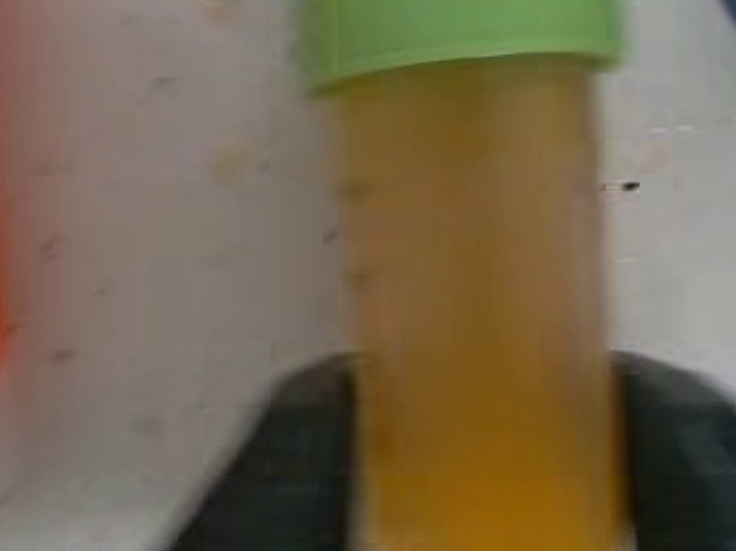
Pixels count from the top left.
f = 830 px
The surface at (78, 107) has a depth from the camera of 11 centimeters.
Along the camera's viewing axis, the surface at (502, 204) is 9 centimeters out.
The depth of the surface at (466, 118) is 9 centimeters.
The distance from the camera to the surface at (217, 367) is 11 centimeters.
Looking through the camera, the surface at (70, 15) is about 11 centimeters away.
